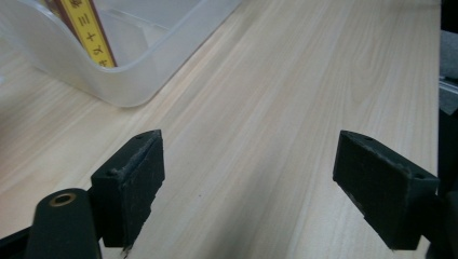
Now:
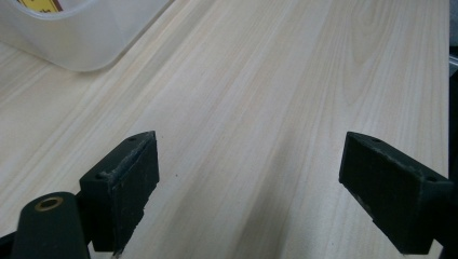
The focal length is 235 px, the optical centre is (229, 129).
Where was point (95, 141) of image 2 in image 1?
hidden
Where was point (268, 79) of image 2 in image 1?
[277, 116]
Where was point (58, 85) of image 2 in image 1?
[105, 118]
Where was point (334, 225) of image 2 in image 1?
[333, 244]
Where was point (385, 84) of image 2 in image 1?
[380, 122]
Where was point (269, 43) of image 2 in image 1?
[279, 85]
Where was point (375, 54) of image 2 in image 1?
[371, 95]
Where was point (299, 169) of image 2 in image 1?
[304, 195]
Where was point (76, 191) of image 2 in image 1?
hidden
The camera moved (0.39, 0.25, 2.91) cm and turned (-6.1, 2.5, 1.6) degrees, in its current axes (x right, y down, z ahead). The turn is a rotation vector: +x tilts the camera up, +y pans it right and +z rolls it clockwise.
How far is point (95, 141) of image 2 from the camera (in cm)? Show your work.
Match in image 1: hidden, so can't triangulate
Depth by eye ~ 13.8 cm
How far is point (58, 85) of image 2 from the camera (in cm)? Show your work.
Match in image 1: (105, 118)
Lens distortion: small
Corrected for the turn = (105, 118) rotated by (6.1, -2.5, -1.6) degrees = (90, 96)
Disparity in x = 90 - 58 = 32 px
Pixels from centre = 90 - 229 = -139 px
Depth = (focal length * move right - pixels from centre * move ahead) / disparity = (235 * 0.39 - (-139) * 2.91) / 32 = (91.65 - (-404.49)) / 32 = 496.14 / 32 = 15.5 cm
